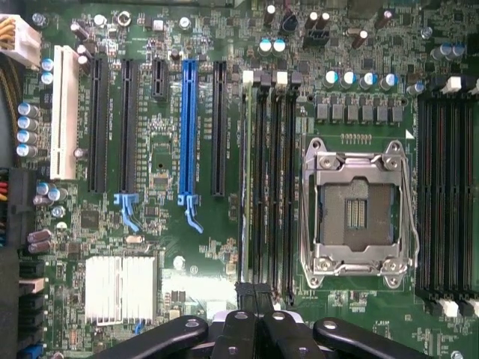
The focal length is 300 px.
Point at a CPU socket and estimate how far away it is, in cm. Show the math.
Pixel: (356, 220)
Edge pixels: (359, 153), (359, 274)
Size in the image = 274 - 153 = 121 px
Real size ≈ 8.3 cm
Distance from the camera = focal length * real size / size in the image = 300 * 8.3 / 121 = 20.6 cm
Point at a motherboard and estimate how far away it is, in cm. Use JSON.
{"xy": [212, 147], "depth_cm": 20.4}
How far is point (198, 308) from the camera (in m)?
0.203
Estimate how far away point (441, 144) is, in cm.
20.6
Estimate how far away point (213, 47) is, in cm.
20.6
